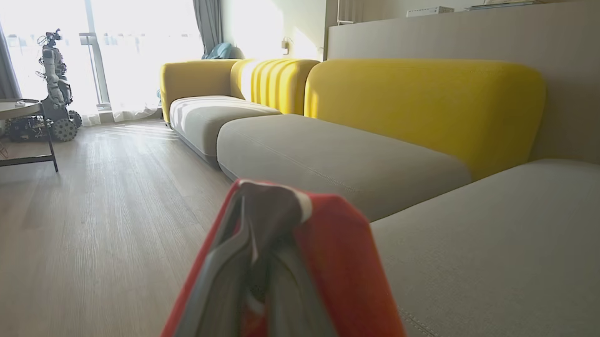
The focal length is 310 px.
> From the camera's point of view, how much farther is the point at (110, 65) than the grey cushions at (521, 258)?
2.59 metres
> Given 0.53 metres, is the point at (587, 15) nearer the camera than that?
no
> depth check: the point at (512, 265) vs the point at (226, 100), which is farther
the point at (226, 100)
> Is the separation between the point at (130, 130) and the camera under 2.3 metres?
no
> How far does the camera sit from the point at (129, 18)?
3.15 metres
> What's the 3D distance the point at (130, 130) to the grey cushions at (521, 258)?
3.23 metres
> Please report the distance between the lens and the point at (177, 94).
2.72 metres
